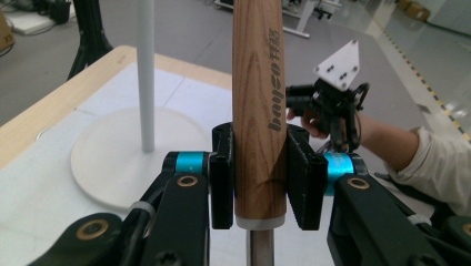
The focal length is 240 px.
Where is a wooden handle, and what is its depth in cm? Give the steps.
Location: (259, 101)
Edges: (234, 115), (285, 114)
Apparent size = √((285 − 234)² + (115 − 114)²) = 51 px
Real size ≈ 2.0 cm
Depth = focal length × real size / apparent size = 240 × 2.0 / 51 = 9.4 cm
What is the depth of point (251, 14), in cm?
9.5
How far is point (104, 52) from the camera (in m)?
1.274
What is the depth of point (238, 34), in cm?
9.8
